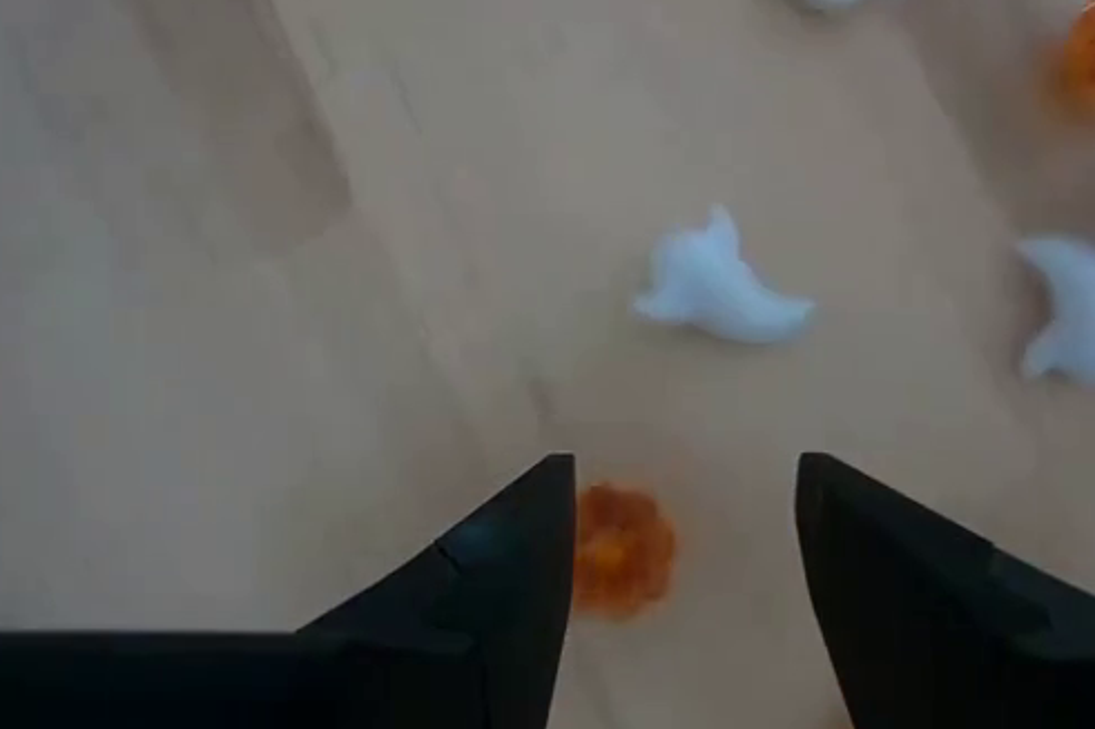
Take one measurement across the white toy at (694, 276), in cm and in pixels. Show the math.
Actual span ≈ 2.6 cm
Opposite edges: (661, 240), (755, 342)
Span in the image = √((755 − 661)² + (342 − 240)²) = 139 px
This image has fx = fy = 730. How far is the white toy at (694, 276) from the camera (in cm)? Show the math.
Depth = focal length × actual span / span in the image = 730 × 2.6 / 139 = 13.7 cm
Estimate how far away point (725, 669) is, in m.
0.135
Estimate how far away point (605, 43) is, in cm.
14.1
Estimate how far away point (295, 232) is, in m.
0.135
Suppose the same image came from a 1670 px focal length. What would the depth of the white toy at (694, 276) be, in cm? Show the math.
Depth = focal length × actual span / span in the image = 1670 × 2.6 / 139 = 31.2 cm
